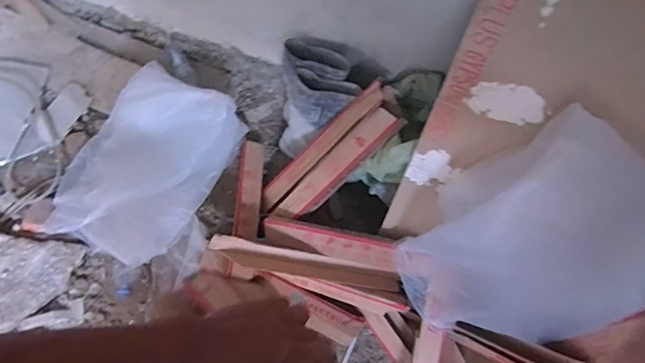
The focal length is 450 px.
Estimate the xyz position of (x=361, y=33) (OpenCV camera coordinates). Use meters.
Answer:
(0.097, -0.372, 1.130)

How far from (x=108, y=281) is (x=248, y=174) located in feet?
1.58

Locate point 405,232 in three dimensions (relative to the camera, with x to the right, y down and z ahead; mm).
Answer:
(215, 133, 1157)

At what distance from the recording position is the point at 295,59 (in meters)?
1.17

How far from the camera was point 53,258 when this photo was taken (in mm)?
1218

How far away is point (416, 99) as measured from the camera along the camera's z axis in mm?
1187

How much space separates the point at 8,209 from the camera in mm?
1301

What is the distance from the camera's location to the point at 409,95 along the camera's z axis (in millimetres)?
1191

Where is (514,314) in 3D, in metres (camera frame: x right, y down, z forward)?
(0.427, 0.296, 0.996)

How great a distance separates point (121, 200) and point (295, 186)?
1.541ft

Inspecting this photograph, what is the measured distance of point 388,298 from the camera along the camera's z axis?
46.96 inches

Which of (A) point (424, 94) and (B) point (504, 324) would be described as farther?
(A) point (424, 94)

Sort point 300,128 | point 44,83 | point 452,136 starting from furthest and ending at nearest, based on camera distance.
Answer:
point 44,83 > point 300,128 > point 452,136

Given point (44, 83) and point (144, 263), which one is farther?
point (44, 83)

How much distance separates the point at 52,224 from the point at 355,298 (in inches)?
33.91

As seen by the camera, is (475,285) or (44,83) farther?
(44,83)

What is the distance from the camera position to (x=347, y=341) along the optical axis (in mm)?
1218

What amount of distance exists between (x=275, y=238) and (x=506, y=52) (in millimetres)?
720

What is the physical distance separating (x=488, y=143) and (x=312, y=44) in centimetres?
51.0

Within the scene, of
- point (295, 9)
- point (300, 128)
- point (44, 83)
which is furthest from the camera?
point (44, 83)

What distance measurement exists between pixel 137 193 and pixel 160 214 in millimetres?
82

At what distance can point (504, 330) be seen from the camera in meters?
1.03

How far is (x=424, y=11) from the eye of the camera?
3.351ft
